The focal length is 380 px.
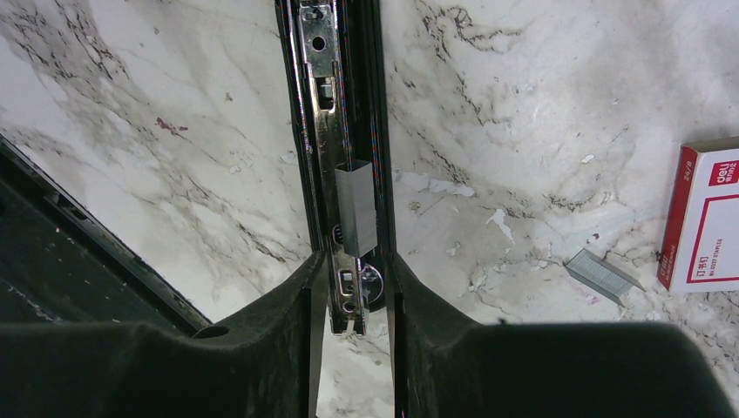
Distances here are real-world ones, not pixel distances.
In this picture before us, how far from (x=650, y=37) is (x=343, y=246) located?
0.440ft

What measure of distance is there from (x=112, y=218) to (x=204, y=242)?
0.05 m

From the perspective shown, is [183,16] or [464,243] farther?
[464,243]

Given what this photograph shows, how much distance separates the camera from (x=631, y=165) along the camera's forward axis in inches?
6.10

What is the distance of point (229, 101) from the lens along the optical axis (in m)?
0.16

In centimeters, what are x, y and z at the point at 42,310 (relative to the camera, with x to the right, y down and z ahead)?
(-20.8, 6.3, 23.6)

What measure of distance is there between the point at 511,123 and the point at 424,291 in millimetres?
88

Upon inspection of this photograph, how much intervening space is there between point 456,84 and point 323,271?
88 millimetres

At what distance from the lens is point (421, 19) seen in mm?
138

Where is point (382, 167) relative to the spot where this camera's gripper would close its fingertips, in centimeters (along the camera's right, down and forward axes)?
(0.9, -3.7, 0.4)

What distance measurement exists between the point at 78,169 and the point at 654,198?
269 millimetres

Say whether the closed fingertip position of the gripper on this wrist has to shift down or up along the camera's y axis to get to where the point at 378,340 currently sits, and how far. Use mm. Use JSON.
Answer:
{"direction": "down", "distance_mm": 57}

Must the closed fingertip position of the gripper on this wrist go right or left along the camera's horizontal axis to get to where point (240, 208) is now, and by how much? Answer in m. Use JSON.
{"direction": "left", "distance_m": 0.059}

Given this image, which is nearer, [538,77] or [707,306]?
[538,77]

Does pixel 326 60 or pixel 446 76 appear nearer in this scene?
pixel 326 60

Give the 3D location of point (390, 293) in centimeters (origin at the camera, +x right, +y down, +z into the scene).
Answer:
(0.5, 2.2, 10.1)

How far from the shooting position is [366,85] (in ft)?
0.44

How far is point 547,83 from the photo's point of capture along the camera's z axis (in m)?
0.14

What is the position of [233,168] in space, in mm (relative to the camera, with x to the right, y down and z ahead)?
(-64, -20, 176)

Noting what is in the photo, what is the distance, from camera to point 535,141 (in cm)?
15.5

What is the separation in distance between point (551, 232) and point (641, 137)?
5.3 cm

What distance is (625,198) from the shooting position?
162 millimetres

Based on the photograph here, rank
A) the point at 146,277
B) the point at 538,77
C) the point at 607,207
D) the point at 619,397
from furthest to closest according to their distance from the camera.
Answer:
the point at 146,277
the point at 607,207
the point at 538,77
the point at 619,397

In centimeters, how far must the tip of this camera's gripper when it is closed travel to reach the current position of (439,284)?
6.4

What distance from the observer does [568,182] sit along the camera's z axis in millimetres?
162

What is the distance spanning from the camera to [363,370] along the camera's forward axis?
23.5 cm

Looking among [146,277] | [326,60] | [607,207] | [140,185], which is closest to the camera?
[326,60]
